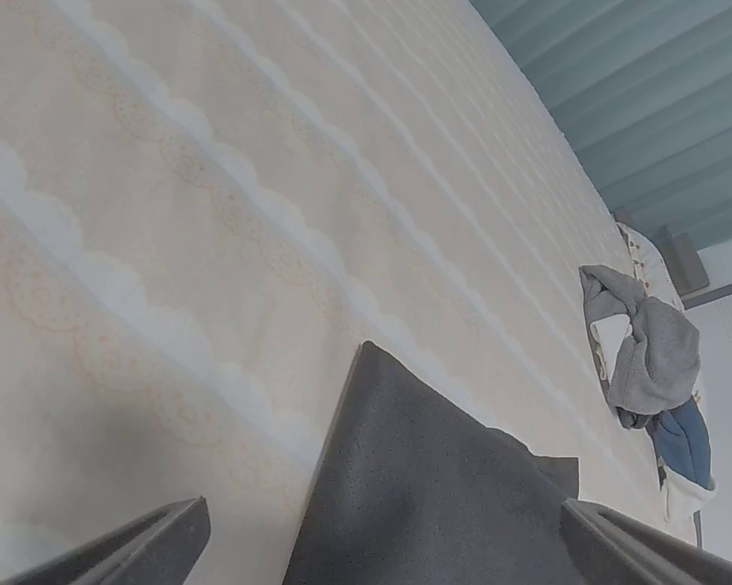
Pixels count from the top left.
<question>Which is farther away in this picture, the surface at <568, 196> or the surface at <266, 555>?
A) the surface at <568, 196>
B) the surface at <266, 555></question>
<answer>A</answer>
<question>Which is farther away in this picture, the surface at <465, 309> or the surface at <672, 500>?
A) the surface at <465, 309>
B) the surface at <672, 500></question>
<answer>B</answer>
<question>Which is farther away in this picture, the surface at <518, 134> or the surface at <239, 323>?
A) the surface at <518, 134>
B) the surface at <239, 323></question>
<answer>A</answer>
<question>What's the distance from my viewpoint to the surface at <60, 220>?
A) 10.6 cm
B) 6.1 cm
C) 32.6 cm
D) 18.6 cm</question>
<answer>A</answer>
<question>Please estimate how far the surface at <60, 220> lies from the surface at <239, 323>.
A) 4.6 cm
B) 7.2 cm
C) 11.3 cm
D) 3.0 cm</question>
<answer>B</answer>
